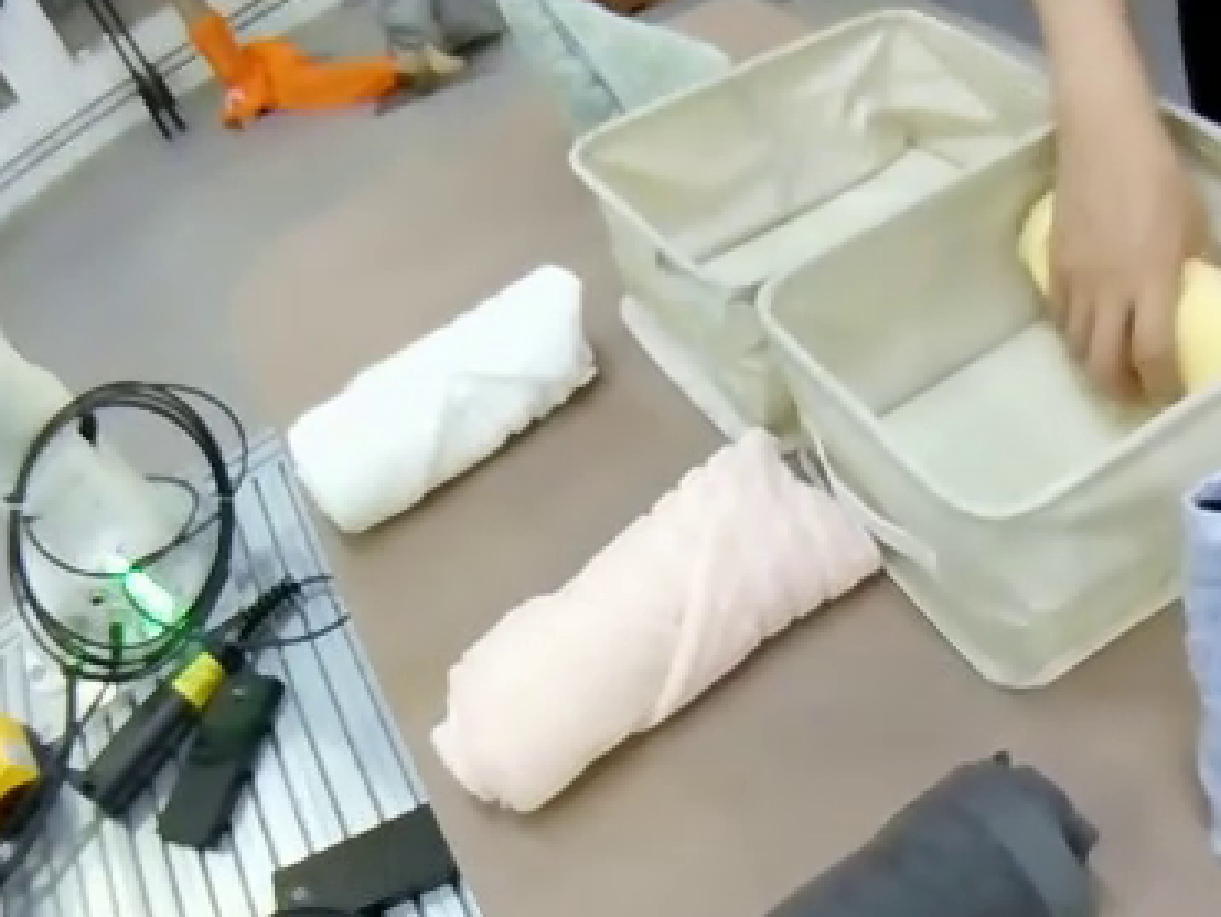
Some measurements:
If the dark grey roll @ (964, 888) and the pink roll @ (742, 551) swapped places, on which side of the pink roll @ (742, 551) would the dark grey roll @ (964, 888) then be in the image, left or right? Left.
Would the claim 'the pink roll @ (742, 551) sits to the left of the dark grey roll @ (964, 888) from the camera's view' be accurate? Yes.
If a banner gradually covered the image from the bottom up, which of the pink roll @ (742, 551) or the dark grey roll @ (964, 888) would be hidden first? The dark grey roll.
